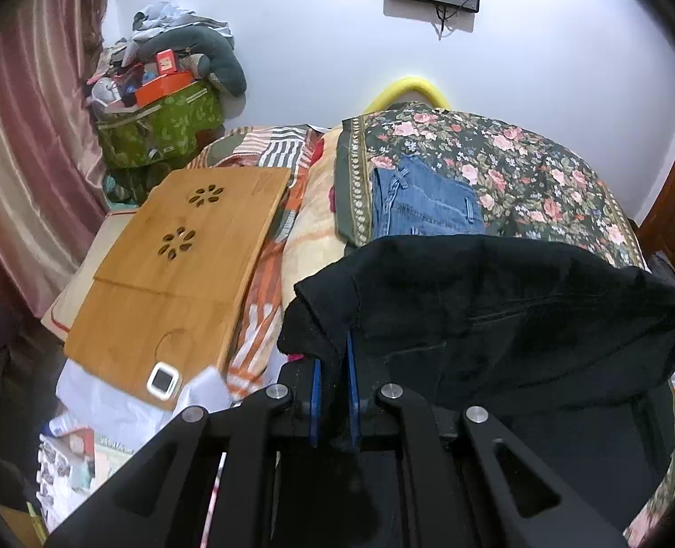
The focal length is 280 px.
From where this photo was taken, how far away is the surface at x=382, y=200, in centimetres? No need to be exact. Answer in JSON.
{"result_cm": 43}
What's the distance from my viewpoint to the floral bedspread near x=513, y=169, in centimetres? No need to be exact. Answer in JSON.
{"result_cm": 51}
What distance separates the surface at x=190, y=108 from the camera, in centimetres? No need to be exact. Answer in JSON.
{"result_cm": 94}
